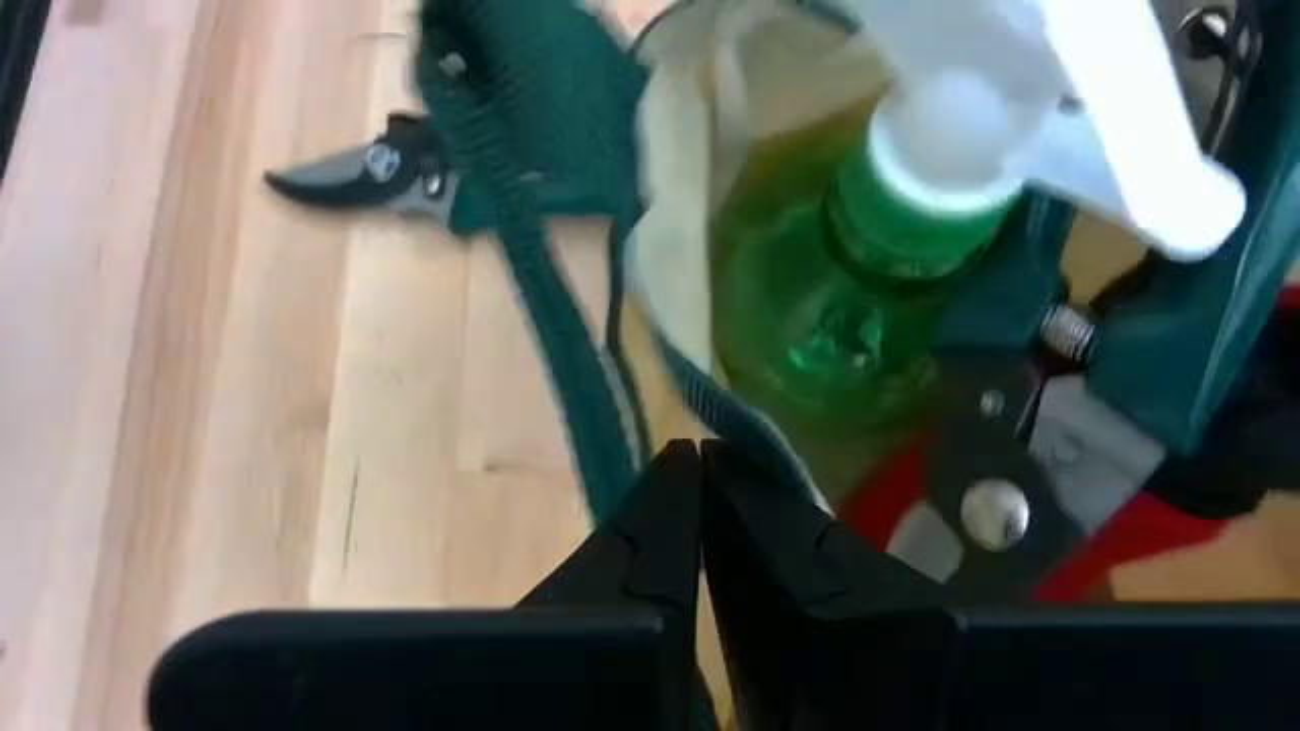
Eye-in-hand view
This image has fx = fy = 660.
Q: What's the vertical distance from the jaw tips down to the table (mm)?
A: 120 millimeters.
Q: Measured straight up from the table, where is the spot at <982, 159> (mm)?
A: 137 millimeters.
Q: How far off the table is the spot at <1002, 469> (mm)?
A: 105 millimeters.
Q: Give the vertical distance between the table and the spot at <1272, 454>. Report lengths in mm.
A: 116 millimeters.
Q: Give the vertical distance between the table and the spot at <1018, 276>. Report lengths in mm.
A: 112 millimeters.
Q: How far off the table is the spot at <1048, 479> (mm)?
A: 109 millimeters.
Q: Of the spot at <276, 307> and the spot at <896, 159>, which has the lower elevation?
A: The spot at <276, 307>.
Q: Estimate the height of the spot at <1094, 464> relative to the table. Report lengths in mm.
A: 113 millimeters.
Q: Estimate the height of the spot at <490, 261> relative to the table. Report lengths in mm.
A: 0 millimeters.
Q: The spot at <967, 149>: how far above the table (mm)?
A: 137 millimeters.
